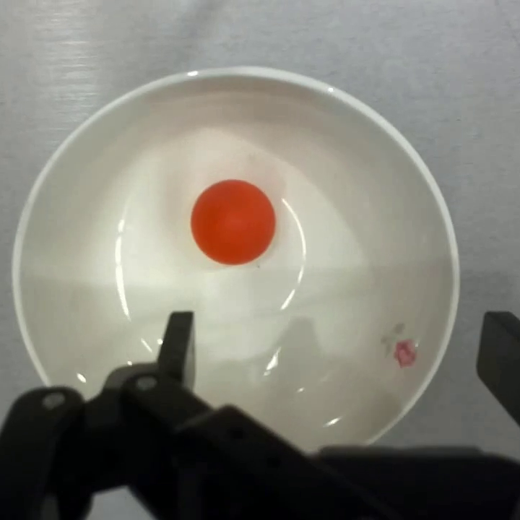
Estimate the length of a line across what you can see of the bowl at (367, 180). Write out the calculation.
True size ~ 17.0 cm
Edges: (29, 196), (457, 299)
Size in the image = sqrt((457 - 29)**2 + (299 - 196)**2) = 440 px
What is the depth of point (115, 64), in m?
0.26
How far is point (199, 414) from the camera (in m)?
0.10
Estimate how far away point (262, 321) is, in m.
0.28
